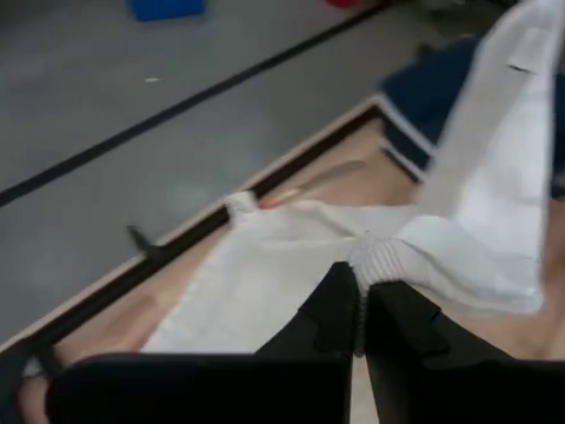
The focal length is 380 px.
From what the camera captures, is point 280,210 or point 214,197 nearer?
point 280,210

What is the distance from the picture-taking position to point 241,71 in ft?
6.652

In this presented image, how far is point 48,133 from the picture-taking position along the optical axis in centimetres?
177.3

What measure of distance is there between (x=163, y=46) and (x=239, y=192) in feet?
6.251

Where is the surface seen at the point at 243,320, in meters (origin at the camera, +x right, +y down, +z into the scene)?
(-0.049, 0.136, 0.480)

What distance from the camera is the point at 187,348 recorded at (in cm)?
47.1

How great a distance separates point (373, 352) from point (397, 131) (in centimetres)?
55.4

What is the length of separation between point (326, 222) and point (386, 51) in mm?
1884

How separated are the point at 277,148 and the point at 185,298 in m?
1.254

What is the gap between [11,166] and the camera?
65.37 inches

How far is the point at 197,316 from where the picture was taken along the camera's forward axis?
19.20 inches

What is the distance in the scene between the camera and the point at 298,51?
214.0cm

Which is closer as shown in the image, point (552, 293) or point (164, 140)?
point (552, 293)

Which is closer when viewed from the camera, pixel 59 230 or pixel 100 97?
pixel 59 230

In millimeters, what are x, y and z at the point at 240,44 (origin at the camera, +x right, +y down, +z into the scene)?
(-233, -946, 2174)

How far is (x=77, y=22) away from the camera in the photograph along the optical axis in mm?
2328

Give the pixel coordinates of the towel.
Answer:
(496,177)

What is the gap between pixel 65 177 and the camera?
162.0cm
